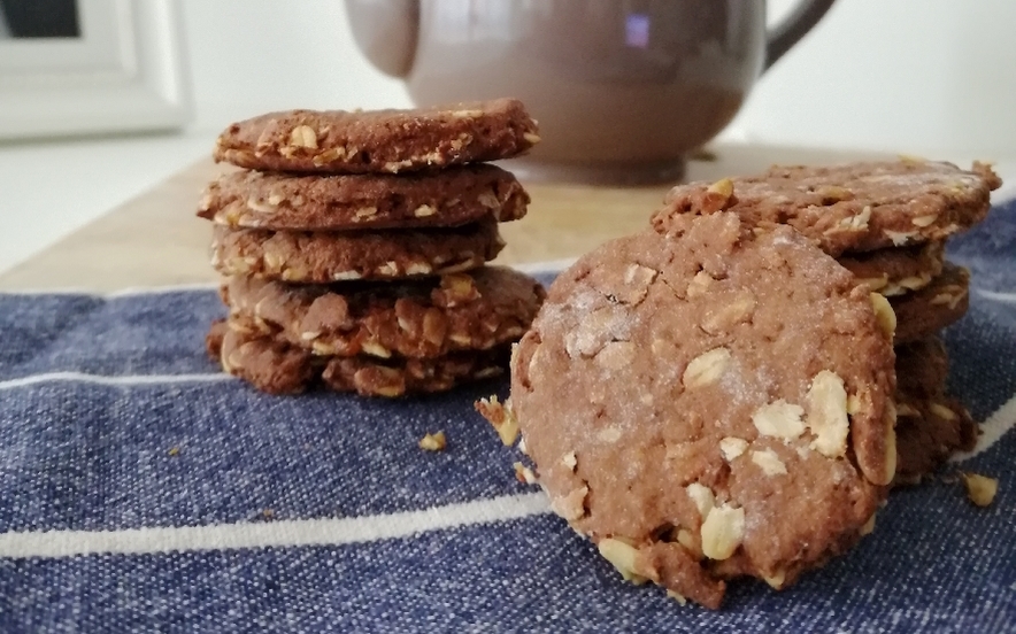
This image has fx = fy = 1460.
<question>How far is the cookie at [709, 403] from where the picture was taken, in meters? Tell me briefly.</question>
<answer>The distance between the lens and the cookie at [709, 403] is 0.239m.</answer>
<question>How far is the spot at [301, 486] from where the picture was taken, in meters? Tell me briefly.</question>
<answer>The distance between the lens and the spot at [301, 486] is 0.265m.</answer>
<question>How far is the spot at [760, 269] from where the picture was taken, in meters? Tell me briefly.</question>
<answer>The distance between the lens and the spot at [760, 269] is 0.248m.</answer>
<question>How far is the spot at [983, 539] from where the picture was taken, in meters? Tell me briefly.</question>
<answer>The distance between the lens and the spot at [983, 539] is 0.242m.</answer>
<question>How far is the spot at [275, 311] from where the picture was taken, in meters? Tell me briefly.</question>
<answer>The distance between the lens and the spot at [275, 311] is 0.306m.</answer>
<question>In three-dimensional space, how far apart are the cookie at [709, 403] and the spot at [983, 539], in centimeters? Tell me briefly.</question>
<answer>The segment joining the cookie at [709, 403] and the spot at [983, 539] has a length of 5.1cm.</answer>
